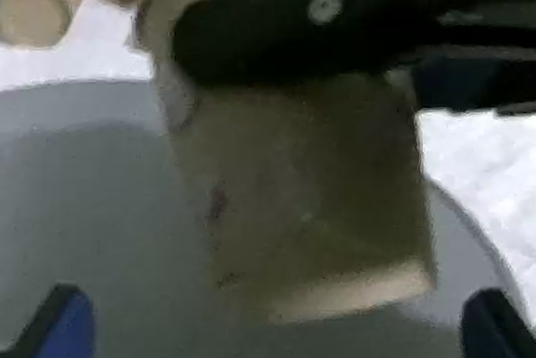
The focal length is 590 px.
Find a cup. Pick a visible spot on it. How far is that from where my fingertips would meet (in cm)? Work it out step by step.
Where the fingertips would meet: pixel (272, 300), depth ≈ 13.1 cm
Cup: pixel (305, 185), depth ≈ 11.8 cm
Forward = object depth - fingertip depth = 11.8 - 13.1 = -1.3 cm
Right of the fingertips ≈ 0.7 cm
Down from the fingertips ≈ -2.7 cm
Straight-line distance = √(forward² + right² + down²) = √((-1.3)² + 0.7² + (-2.7)²) = 3.1 cm
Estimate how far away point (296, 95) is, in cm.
11.9
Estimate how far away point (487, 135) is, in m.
0.396
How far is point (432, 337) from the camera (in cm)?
21.7
